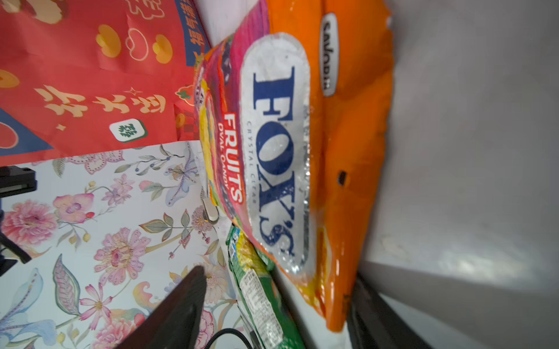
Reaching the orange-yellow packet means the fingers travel 0.01 metres to the right, 0.08 metres up and 0.01 metres forward.
